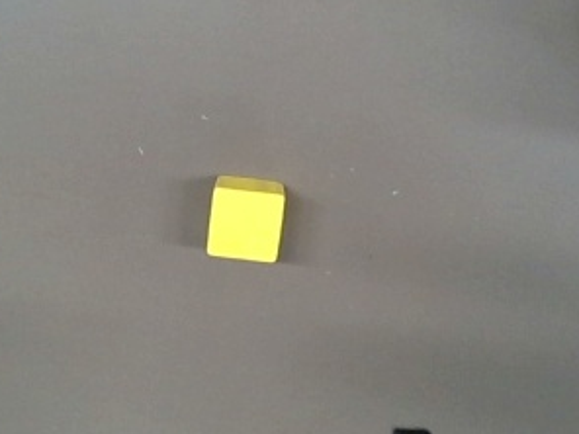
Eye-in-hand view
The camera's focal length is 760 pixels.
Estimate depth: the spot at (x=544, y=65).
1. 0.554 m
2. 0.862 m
1

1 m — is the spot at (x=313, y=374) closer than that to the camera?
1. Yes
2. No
1

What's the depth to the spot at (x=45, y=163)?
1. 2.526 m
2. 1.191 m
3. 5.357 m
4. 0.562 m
4

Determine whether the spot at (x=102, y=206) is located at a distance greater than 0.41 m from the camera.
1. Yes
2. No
1

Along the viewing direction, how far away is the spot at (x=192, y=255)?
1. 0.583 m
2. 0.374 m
1

